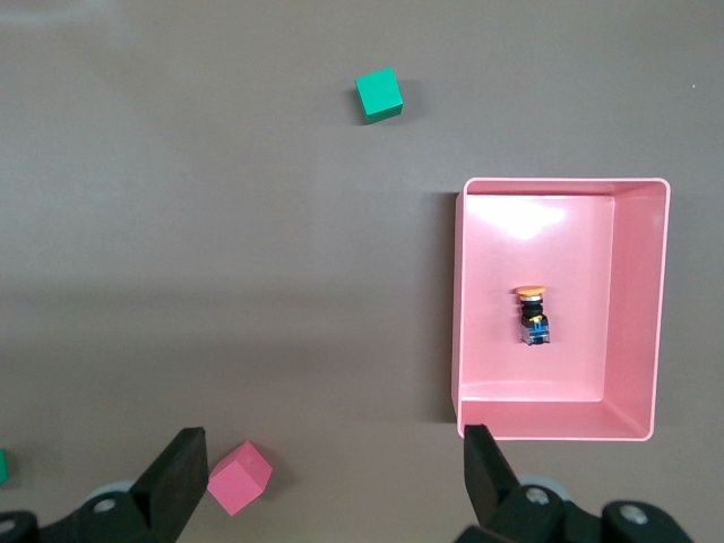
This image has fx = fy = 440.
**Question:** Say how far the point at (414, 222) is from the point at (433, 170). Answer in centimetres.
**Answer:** 7.6 cm.

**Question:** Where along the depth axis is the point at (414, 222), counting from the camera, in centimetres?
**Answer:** 61.4 cm.

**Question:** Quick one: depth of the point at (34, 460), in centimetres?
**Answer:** 66.4 cm.

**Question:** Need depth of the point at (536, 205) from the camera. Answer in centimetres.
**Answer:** 60.6 cm.

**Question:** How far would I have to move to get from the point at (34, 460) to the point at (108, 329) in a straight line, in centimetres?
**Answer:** 24.2 cm.

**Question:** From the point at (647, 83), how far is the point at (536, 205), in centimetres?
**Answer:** 21.7 cm.

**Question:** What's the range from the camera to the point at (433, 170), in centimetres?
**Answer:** 60.6 cm.

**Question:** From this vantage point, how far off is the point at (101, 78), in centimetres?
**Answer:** 60.4 cm.

